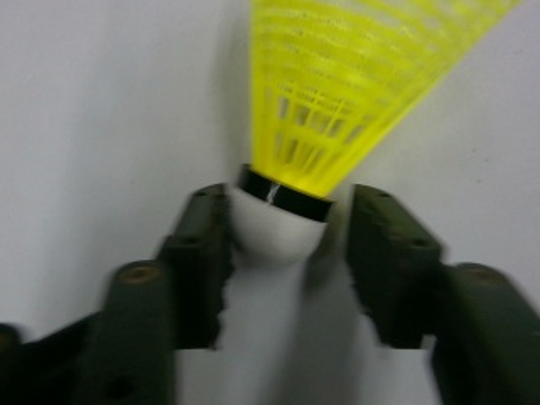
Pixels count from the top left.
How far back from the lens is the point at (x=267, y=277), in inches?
Roughly 4.1 in from the viewpoint.
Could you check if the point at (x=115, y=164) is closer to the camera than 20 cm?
yes
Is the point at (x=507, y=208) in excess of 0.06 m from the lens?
yes
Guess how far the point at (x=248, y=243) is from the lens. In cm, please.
Maybe 8.7 cm.
